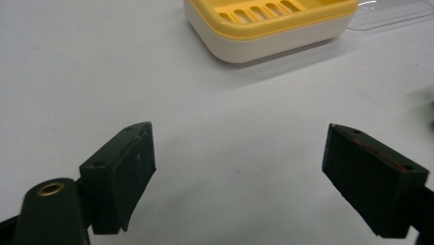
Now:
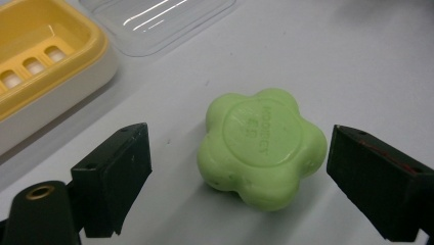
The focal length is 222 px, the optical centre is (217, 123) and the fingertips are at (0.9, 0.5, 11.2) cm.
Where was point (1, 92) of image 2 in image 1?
[255, 20]
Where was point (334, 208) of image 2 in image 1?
out of view
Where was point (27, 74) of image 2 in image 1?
[272, 13]
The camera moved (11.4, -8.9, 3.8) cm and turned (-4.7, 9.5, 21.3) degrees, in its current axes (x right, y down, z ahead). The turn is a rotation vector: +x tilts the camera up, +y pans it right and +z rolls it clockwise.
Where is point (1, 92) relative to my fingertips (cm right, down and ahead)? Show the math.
Match in image 1: (255, 20)
Lens distortion: small
With the camera's turn undone = (255, 20) rotated by (4.7, -9.5, -21.3) degrees = (174, -3)
Parallax in x = 174 − 1 = 173 px
Pixels from centre = 174 − 217 = -43 px
Depth = (focal length × move right − pixels from centre × move ahead) / parallax = (222 × 11.4 − (-43) × 3.8) / 173 = (2530.8 − (-163.4)) / 173 = 2694.2 / 173 = 15.6 cm
Right of the camera ≈ -15.4 cm
Down from the camera ≈ -2.2 cm
From the fingertips = (right, down, depth) − fingertips = (-15.4, -2.2, 15.6) − (0.9, 0.5, 11.2) = (-16.3, -2.7, 4.4) cm
Would closing now pinch that exact spot? no
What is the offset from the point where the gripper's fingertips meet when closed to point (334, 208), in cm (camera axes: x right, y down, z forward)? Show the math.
Match in image 1: out of view, so can't triangulate
Depth by eye ≈ 12.1 cm
Right of the camera = (x − centre x) × depth / focal length = (334 − 217) × 12.1 / 222 = 6.4 cm
Down from the camera = (y − centre y) × depth / focal length = (208 − 123) × 12.1 / 222 = 4.6 cm
From the fingertips = (right, down, depth) − fingertips = (6.4, 4.6, 12.1) − (0.9, 0.5, 11.2) = (5.5, 4.1, 0.9) cm
Would closing now pinch that exact spot? no
